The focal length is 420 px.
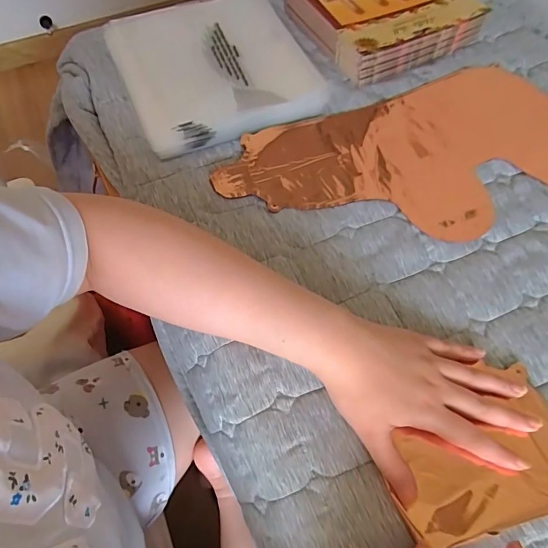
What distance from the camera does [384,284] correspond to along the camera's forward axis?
42.7 centimetres

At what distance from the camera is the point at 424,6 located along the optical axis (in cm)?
58.4

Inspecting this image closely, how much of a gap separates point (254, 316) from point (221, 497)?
360mm

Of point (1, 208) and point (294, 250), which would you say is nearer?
point (1, 208)

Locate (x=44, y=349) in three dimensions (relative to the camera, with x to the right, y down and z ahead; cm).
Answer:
(-36.1, 11.8, 60.6)

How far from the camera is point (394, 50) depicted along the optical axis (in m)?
0.540

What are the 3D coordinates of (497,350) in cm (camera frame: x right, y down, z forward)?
(19.4, 7.0, 40.7)

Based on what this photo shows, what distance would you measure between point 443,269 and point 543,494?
200 millimetres

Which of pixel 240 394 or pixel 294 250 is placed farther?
pixel 294 250

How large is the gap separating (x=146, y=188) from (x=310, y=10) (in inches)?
12.72

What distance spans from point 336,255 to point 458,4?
39.5 centimetres

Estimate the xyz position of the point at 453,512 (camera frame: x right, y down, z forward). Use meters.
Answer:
(0.130, 0.179, 0.330)

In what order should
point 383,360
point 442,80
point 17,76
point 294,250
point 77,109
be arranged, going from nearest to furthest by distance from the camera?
point 383,360 < point 294,250 < point 77,109 < point 442,80 < point 17,76

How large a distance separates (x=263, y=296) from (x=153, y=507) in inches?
15.34

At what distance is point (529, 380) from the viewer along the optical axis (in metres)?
0.399

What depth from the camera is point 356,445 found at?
0.349m

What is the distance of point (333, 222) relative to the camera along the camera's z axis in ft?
1.464

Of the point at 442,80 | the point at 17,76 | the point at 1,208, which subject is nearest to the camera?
the point at 1,208

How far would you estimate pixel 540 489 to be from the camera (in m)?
0.348

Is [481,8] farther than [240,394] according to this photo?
Yes

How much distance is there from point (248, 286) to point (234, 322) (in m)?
0.032

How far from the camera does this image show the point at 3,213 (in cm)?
26.9

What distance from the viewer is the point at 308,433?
34.6cm
